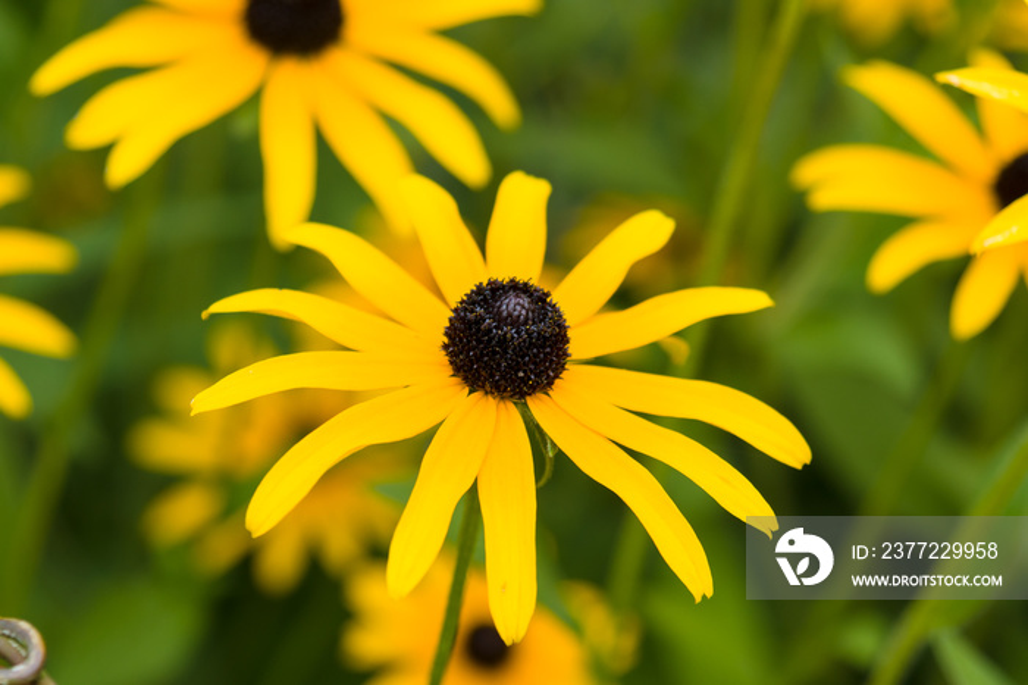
Does the surface at column 375, row 84 or the surface at column 538, row 394 sit farther from the camera? surface at column 375, row 84
What depth would a depth sensor at the camera report for the yellow ray petal at column 319, row 375 (m)? Just the number. 0.203
distance camera the flower disc floret at column 507, row 338
Give it in m. Just the number. 0.211
